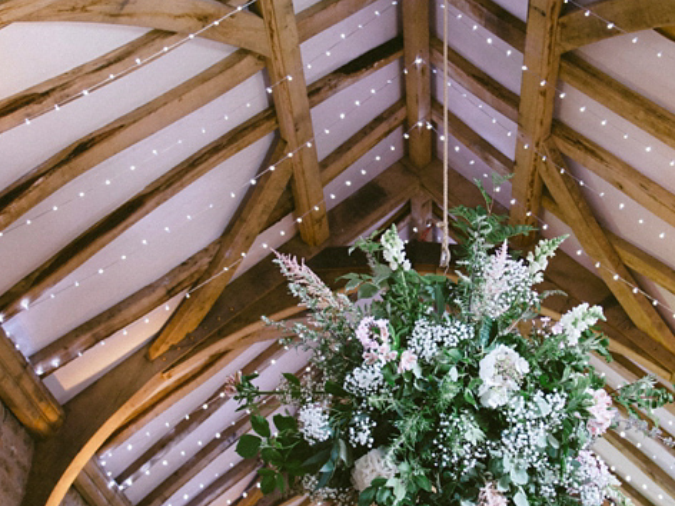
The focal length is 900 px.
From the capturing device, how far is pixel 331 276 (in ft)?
19.2

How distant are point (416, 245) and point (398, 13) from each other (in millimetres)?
1433

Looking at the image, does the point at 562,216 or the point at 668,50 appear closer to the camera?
the point at 668,50

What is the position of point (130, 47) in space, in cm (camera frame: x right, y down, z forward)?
(-92, -92, 417)

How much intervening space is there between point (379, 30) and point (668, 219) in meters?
2.04

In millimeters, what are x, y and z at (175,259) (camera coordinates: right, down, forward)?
(-956, 41, 5480)

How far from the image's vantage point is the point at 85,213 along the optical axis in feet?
15.5

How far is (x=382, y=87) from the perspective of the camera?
5.72m

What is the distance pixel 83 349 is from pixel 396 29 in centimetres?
262

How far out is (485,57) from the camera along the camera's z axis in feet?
17.1

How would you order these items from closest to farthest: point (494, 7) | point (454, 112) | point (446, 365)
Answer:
point (446, 365)
point (494, 7)
point (454, 112)

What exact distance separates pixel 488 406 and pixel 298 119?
3274 mm

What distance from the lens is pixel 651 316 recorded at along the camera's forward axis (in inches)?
204

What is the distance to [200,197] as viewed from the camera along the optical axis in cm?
525

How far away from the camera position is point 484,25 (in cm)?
492

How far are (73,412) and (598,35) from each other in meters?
3.57

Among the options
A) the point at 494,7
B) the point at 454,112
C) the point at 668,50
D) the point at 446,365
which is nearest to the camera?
the point at 446,365

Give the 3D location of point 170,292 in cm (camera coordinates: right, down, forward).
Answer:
(-97, 23, 540)

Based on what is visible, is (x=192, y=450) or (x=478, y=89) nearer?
(x=478, y=89)

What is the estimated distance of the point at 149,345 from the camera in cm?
548

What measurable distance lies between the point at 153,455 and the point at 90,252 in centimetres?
220

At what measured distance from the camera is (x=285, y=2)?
4.45m

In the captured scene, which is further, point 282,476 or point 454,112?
point 454,112
